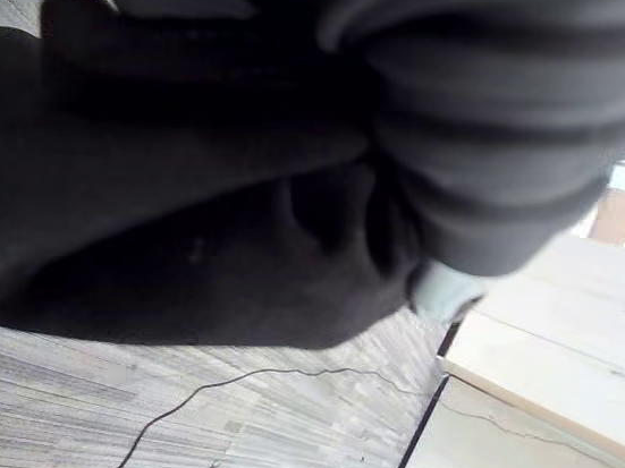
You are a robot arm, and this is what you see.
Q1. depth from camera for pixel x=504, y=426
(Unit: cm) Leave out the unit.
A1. 209.9

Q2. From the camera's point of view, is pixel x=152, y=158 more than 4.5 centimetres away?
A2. Yes

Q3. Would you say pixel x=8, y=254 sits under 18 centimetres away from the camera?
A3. Yes

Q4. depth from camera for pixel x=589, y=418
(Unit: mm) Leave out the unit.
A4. 1700

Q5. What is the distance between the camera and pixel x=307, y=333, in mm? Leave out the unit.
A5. 82

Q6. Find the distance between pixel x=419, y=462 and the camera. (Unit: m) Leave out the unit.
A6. 2.198

